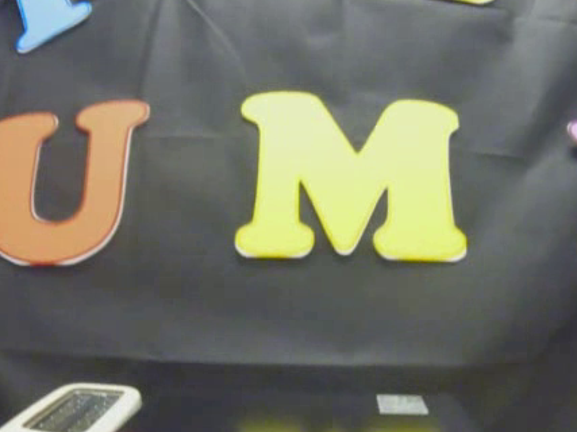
Is the surface at (72, 388) more in the foreground than the surface at (84, 153)?
(A) No
(B) Yes
B
i need the depth for the surface at (439, 374)
(A) 5933 mm
(B) 1265 mm
(C) 584 mm
(D) 2740 mm
C
Does the surface at (310, 404) sit beyond the 200 mm mark from the camera?
(A) No
(B) Yes
B
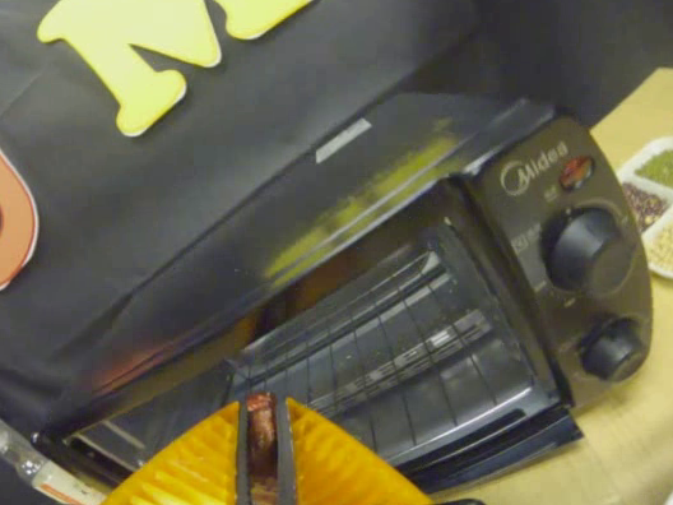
Is the toaster oven at (408, 288) more in the foreground than the surface at (3, 342)?
(A) No
(B) Yes
B
i need the depth for the surface at (130, 198)
(A) 492 mm
(B) 1042 mm
A
Does the surface at (89, 56) sit beyond the 700 mm mark from the camera?
(A) Yes
(B) No
B
